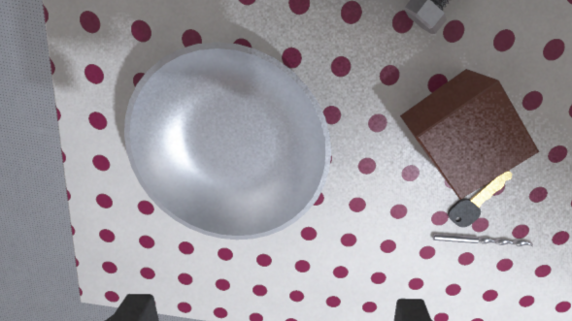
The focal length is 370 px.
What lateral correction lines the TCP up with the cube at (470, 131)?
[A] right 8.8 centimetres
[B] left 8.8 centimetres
A

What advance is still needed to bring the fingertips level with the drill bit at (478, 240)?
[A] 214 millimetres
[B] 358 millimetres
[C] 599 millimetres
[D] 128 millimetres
D

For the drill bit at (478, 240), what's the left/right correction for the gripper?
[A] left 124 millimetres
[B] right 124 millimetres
B

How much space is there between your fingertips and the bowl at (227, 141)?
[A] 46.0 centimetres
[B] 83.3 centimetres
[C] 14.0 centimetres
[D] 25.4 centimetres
C

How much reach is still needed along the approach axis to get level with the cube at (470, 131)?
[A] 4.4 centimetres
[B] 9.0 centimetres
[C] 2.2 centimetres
B

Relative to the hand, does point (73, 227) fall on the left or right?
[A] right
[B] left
B

